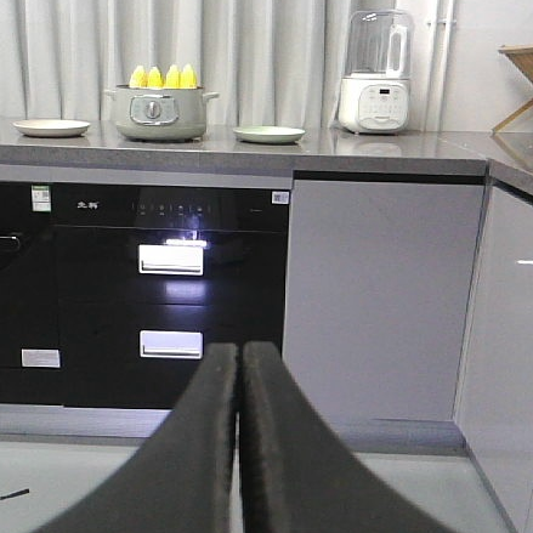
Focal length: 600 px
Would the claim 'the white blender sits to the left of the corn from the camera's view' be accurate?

No.

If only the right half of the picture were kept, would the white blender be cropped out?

No.

